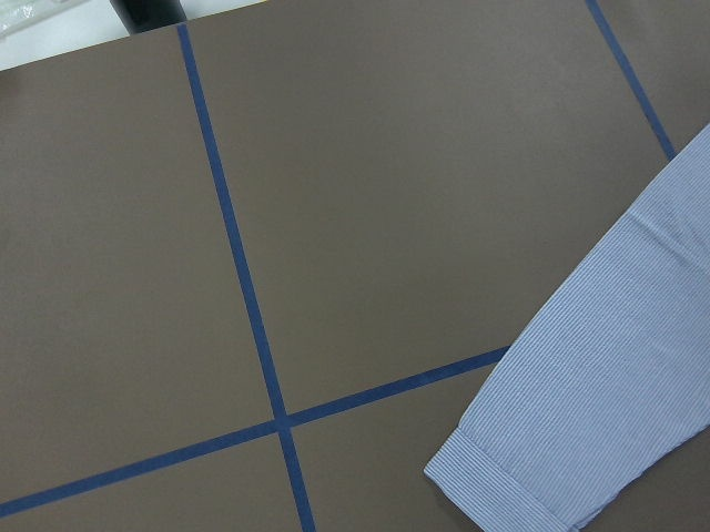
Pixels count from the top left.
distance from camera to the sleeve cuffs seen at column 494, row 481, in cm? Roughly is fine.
~40 cm.
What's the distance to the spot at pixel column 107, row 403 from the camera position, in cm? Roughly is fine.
~42 cm.
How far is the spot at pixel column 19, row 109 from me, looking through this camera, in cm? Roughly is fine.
~49 cm.
